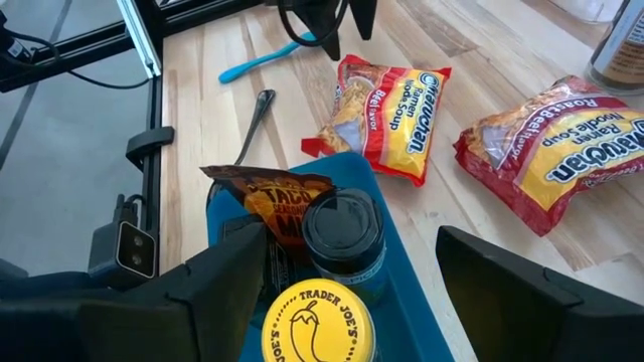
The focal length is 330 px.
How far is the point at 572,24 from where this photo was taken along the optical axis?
382mm

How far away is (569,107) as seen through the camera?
0.254 m

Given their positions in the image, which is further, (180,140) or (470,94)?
(180,140)

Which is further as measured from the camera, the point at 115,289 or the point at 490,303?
the point at 115,289

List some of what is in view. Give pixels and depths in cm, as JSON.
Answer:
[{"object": "yellow-lidded jar", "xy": [317, 322], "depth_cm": 14.0}, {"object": "taco packet", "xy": [267, 196], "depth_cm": 21.0}, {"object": "black-lidded jar", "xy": [345, 236], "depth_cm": 16.8}]

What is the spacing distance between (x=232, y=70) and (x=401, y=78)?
244mm

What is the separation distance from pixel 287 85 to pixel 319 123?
8.5 cm

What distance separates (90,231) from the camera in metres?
1.466

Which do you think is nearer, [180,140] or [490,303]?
[490,303]

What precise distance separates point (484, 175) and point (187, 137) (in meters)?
0.328

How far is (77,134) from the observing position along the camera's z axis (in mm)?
1909

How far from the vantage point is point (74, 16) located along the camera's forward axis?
2842mm

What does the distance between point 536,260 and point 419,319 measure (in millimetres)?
112

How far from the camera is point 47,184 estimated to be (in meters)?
1.712

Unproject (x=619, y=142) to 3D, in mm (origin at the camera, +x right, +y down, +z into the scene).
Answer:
(208, -28, 226)

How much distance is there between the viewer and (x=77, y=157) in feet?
5.863

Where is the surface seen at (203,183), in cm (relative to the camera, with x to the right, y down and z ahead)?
(-12.7, 0.1, 34.9)

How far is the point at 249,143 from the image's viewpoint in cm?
36.7
